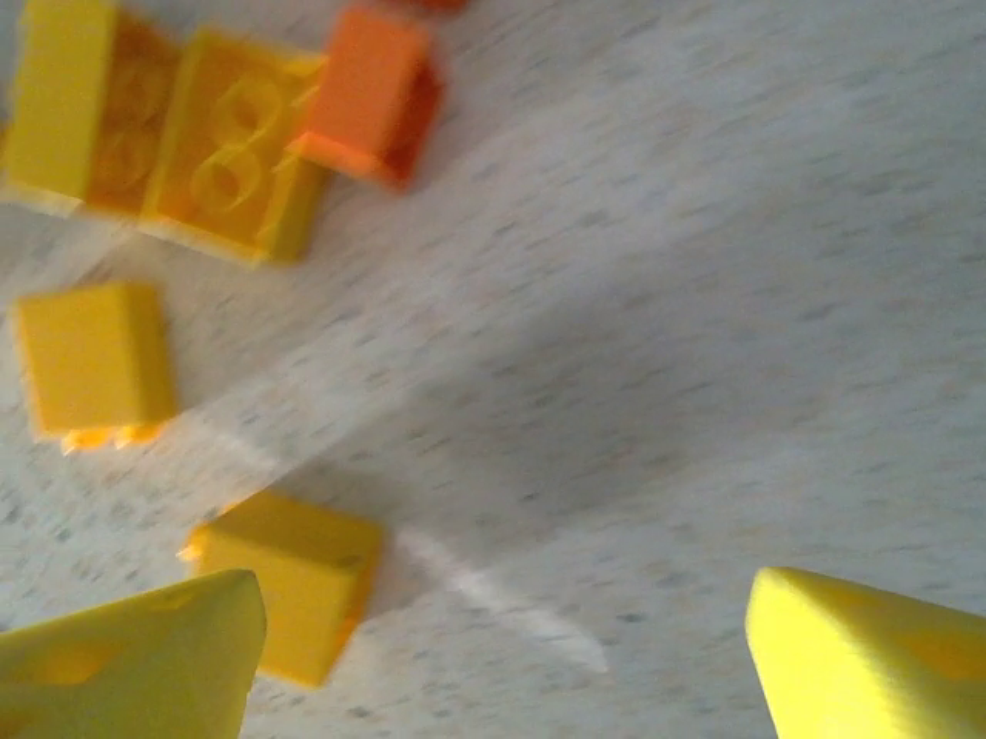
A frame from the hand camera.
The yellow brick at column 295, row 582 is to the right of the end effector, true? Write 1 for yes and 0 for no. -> 0
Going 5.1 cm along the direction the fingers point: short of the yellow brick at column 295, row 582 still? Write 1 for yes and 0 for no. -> 0
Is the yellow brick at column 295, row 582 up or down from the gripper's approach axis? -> down
